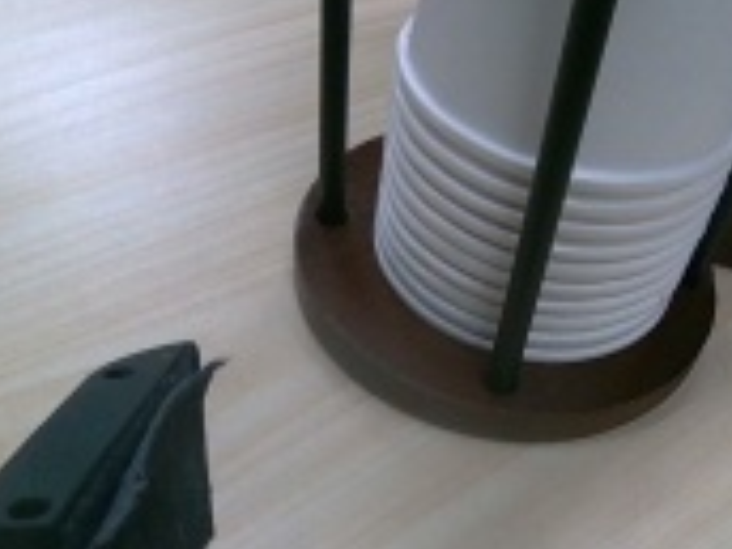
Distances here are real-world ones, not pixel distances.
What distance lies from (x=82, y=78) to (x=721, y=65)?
197 mm

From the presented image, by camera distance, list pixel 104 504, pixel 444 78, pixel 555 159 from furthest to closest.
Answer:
pixel 444 78 > pixel 555 159 > pixel 104 504

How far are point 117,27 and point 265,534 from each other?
0.649ft

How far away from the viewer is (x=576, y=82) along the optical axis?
0.149m

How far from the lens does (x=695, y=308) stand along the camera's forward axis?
22.5 cm

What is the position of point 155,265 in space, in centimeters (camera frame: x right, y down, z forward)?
(-5.3, -0.2, 23.6)

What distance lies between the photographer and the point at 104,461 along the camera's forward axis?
0.251 feet

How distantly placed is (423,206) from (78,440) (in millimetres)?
128

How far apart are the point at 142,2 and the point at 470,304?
19.0 cm

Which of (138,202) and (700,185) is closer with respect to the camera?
(700,185)

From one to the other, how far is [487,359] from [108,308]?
92mm

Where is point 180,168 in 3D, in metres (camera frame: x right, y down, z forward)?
(-0.052, -0.029, 0.265)

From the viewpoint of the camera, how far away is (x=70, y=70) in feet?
0.970

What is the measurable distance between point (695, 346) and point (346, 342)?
8.3 centimetres

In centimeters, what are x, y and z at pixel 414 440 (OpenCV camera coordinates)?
(1.1, 3.7, 20.4)

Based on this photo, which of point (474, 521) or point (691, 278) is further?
point (691, 278)

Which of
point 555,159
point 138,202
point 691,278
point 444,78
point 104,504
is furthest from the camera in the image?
point 138,202

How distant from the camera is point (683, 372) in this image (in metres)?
0.212

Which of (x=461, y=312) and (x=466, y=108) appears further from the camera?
(x=461, y=312)

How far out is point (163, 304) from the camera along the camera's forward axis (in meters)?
0.227

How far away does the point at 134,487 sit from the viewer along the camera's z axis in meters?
0.079

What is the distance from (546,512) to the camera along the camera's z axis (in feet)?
0.632

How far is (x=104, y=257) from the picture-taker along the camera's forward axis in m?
0.237
